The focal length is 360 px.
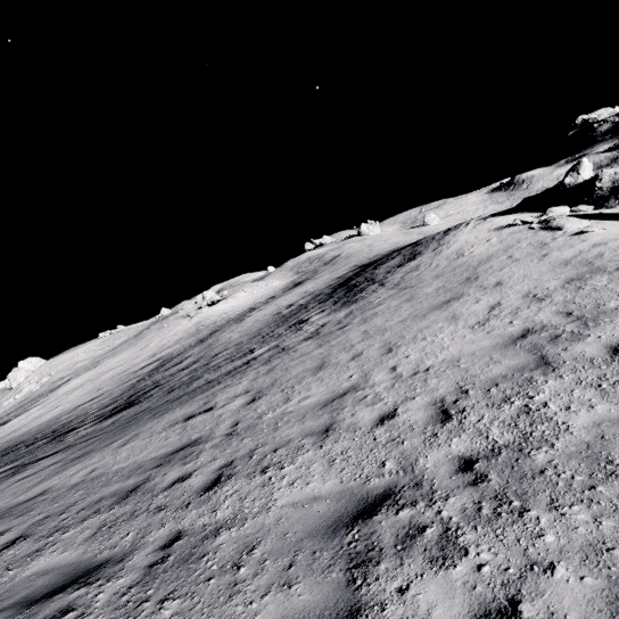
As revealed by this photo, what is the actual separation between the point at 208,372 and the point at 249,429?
984 cm

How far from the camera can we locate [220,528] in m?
4.82

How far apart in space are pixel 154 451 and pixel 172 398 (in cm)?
635

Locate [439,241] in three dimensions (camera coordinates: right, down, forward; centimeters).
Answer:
(802, -410, 2319)

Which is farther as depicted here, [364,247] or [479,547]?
[364,247]

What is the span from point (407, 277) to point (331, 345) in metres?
7.66

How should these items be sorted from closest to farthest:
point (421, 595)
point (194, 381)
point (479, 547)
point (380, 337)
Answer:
1. point (421, 595)
2. point (479, 547)
3. point (380, 337)
4. point (194, 381)

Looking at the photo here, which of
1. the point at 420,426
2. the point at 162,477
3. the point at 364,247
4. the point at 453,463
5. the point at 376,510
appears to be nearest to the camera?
the point at 376,510

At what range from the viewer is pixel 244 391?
1145 cm

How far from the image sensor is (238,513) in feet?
16.6

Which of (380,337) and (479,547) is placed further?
(380,337)

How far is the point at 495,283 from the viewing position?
1239 cm

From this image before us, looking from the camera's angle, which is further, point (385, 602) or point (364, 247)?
point (364, 247)

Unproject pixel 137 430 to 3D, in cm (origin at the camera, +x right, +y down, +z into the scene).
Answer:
(-560, 395, 1136)

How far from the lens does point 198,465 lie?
718 cm

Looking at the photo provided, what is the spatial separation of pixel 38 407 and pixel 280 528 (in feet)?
123

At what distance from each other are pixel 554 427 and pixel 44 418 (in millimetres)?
32794

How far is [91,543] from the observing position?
17.9 ft

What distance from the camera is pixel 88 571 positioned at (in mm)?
4656

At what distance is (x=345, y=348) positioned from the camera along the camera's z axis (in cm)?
1184

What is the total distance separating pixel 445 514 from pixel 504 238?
56.1 feet

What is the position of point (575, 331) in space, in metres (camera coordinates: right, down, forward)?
(5.39, 0.48, 7.62)

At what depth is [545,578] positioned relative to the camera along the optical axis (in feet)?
9.31
